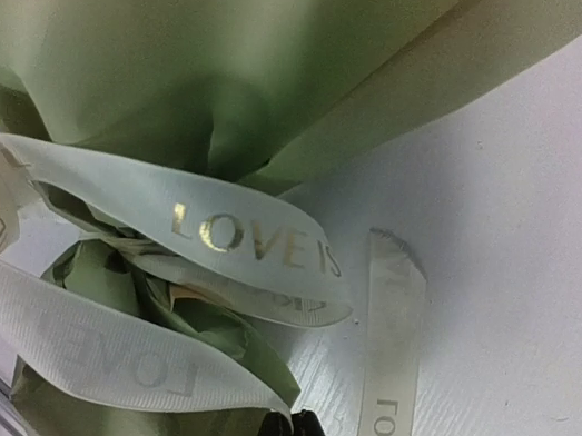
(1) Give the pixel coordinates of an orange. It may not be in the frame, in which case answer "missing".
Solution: missing
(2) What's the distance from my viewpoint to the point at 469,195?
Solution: Approx. 5.8 inches
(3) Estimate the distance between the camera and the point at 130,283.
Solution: Approx. 4.5 inches
